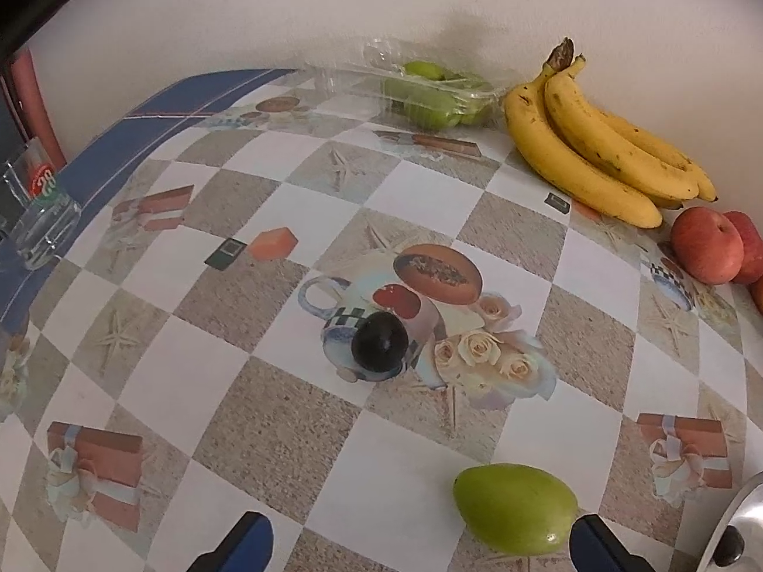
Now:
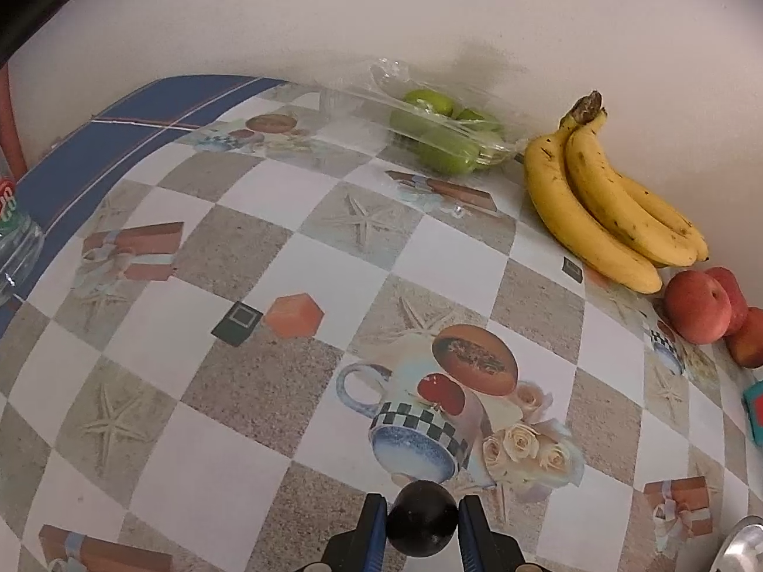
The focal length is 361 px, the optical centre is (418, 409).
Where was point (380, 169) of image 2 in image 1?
[367, 130]
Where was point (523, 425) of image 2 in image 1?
[484, 332]
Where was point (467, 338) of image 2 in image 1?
[429, 254]
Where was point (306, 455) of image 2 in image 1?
[263, 351]
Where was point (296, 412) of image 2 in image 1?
[261, 316]
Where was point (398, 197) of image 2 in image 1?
[379, 148]
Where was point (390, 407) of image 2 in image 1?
[344, 311]
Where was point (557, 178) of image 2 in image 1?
[536, 119]
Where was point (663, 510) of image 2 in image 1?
[663, 447]
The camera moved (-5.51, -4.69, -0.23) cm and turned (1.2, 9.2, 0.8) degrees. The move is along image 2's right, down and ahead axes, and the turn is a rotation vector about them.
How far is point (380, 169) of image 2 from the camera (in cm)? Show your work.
Same point in image 1: (367, 130)
Lens distortion: too large to triangulate
Estimated depth ≈ 23.8 cm
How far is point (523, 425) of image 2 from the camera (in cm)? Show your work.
Same point in image 1: (484, 332)
Lens distortion: small
Corrected for the turn = (484, 332) rotated by (-1.2, -9.2, -0.8) degrees = (424, 341)
Disparity in x = 424 - 523 = -99 px
Pixels from centre = 424 - 418 = 6 px
Depth = (focal length * move right - pixels from centre * move ahead) / disparity = (361 * (-5.51) - 6 * (-0.23)) / (-99) = (-1989.11 - (-1.38)) / (-99) = -1987.73 / (-99) = 20.1 cm
